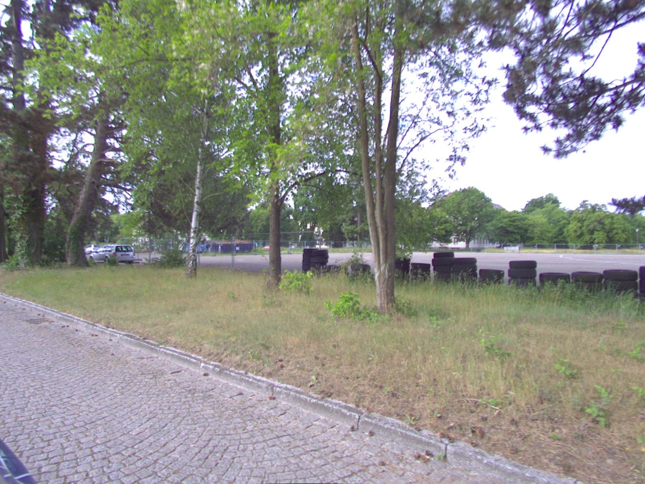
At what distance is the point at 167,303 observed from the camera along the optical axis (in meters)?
8.72

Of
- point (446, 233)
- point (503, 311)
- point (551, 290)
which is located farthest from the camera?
point (446, 233)

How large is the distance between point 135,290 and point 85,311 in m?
2.12

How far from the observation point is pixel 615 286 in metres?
9.05

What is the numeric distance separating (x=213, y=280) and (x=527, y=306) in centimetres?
896

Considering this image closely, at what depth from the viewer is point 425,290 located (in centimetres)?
974

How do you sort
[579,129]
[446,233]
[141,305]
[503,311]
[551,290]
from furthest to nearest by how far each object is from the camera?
[446,233], [551,290], [141,305], [579,129], [503,311]

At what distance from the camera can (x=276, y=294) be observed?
29.5ft

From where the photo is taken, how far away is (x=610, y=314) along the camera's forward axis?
23.3ft

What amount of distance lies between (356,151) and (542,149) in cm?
371

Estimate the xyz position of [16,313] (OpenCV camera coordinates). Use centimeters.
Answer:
(-725, 165, 930)

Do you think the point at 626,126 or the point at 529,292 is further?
the point at 529,292

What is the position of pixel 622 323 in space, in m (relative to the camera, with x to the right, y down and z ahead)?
(4.19, 1.10, 5.77)

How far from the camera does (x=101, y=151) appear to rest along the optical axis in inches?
830

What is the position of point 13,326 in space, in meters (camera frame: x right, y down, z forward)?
(-6.08, 1.61, 7.72)

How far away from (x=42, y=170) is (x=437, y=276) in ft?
52.8

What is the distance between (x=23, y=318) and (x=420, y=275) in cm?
931

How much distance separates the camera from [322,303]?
8.41 metres

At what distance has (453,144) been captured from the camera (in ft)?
24.4

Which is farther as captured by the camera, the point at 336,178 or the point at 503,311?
the point at 336,178

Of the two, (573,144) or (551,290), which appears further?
(551,290)

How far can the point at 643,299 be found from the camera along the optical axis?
7621 mm

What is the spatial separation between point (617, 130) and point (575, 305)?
3193 mm
